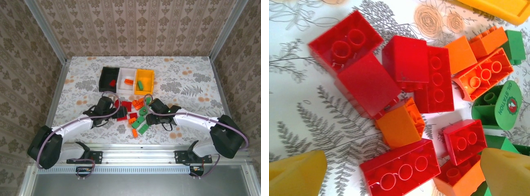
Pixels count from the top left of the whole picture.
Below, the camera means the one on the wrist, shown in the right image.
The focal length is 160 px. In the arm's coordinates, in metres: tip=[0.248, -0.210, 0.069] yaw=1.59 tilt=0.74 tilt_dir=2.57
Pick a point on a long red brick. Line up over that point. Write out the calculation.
Long red brick: pixel (401, 171)
Spot straight below the gripper: (375, 145)
Offset right in the image ≈ 0.017 m
Offset up in the image ≈ -0.020 m
Image right, in the arm's axes = (cos(yaw), sin(yaw)) = (cos(1.59), sin(1.59)) = (-0.019, 1.000)
Image up, in the arm's axes = (-sin(yaw), cos(yaw)) = (-1.000, -0.019)
Move = offset right × image right + offset up × image up = 0.017 × (-0.019, 1.000) + (-0.020) × (-1.000, -0.019) = (0.020, 0.017) m
Target = tip + move = (0.248, -0.210) + (0.020, 0.017) = (0.268, -0.193) m
Distance to move = √(0.020² + 0.017²) = 0.026 m
Lined up before moving (within 0.02 m)? 0.026 ≥ 0.02, so no
